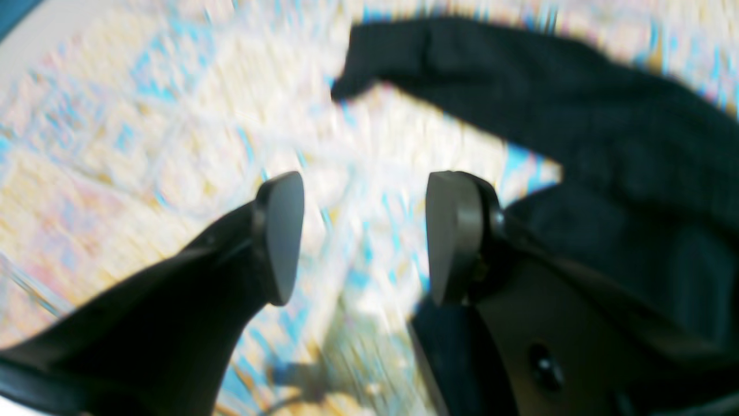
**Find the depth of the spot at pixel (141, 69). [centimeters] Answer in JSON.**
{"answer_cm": 29.9}

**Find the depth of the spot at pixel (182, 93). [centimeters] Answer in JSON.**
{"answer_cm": 27.8}

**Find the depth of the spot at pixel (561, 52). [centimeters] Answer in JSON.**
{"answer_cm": 23.1}

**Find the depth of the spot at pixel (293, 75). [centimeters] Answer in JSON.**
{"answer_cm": 26.3}

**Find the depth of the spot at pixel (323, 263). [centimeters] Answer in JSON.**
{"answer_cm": 20.6}

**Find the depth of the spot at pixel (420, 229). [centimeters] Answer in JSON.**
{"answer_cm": 20.4}

